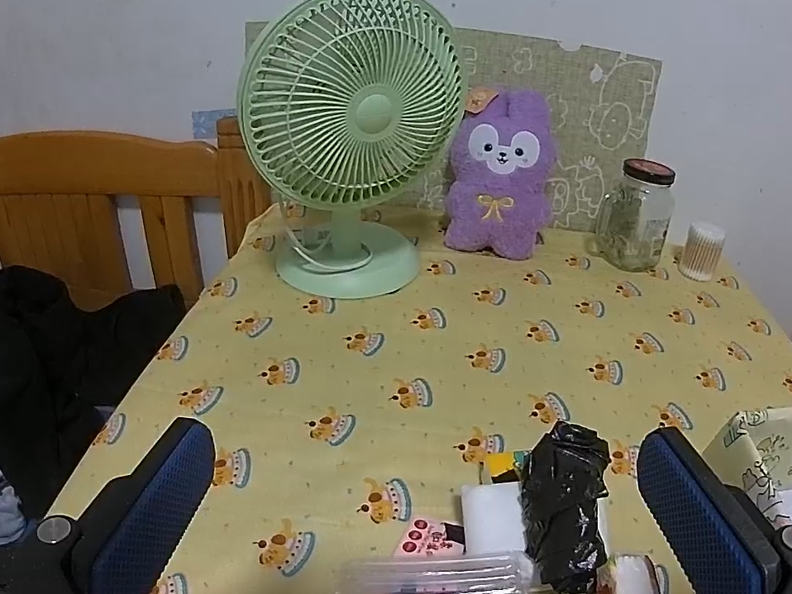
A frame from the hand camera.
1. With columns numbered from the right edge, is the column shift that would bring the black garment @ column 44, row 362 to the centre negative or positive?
negative
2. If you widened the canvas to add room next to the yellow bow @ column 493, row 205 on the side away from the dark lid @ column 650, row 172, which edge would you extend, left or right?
left
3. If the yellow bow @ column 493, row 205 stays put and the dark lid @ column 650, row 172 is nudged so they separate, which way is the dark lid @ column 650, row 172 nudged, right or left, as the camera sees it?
right
